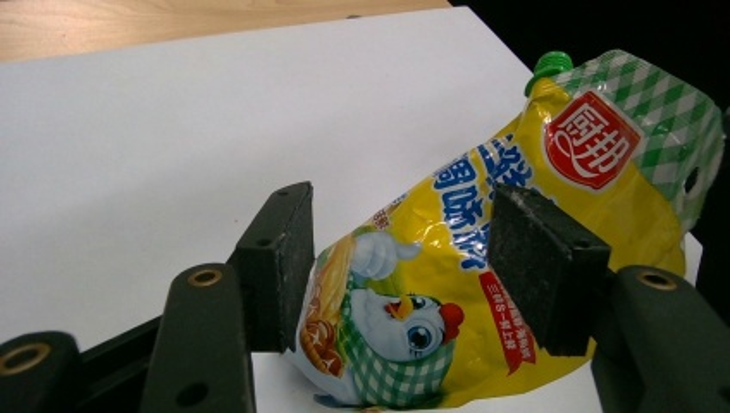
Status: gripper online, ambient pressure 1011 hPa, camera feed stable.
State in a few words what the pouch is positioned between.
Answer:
the black gripper fingers
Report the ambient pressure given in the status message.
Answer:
1011 hPa
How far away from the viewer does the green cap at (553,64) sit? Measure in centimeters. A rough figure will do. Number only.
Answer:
17
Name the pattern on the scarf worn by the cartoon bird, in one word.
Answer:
checkered
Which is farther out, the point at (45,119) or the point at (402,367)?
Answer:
point at (45,119)
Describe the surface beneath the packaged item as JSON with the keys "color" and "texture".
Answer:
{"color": "white", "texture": "smooth"}
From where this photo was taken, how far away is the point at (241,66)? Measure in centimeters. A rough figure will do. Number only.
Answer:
32
